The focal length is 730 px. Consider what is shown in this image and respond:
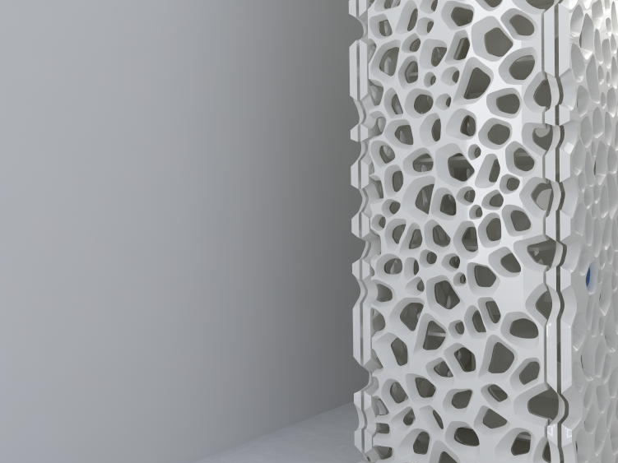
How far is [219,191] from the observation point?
187 inches

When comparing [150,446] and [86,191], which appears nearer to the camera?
[86,191]

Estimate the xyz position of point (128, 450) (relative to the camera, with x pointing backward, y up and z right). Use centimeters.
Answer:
(-421, -125, -103)

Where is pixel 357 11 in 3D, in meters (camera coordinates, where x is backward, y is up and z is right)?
(-4.17, 1.26, 0.28)

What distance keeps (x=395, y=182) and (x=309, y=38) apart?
1870 millimetres

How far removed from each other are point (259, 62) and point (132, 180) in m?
1.39

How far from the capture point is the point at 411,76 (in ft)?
13.3

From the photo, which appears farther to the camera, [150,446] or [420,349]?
[150,446]

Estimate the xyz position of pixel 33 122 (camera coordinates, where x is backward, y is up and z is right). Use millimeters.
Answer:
(-3734, 554, -1392)

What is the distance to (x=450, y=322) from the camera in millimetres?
3799

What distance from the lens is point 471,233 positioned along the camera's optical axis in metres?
4.72

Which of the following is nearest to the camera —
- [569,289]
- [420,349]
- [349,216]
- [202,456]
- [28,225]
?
[569,289]

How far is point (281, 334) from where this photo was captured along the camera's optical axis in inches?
207

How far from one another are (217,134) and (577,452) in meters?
2.83

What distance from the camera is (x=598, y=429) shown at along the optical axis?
3854 millimetres

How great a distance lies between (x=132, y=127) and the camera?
4215 millimetres

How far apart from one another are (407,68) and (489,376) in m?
1.72

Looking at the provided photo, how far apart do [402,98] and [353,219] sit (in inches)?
29.0

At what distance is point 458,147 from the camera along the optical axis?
3750 millimetres

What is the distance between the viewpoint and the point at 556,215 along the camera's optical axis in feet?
11.5

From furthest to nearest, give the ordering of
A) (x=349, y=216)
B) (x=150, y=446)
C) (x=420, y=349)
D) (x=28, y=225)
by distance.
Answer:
1. (x=349, y=216)
2. (x=150, y=446)
3. (x=420, y=349)
4. (x=28, y=225)

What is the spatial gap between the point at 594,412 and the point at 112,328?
262cm
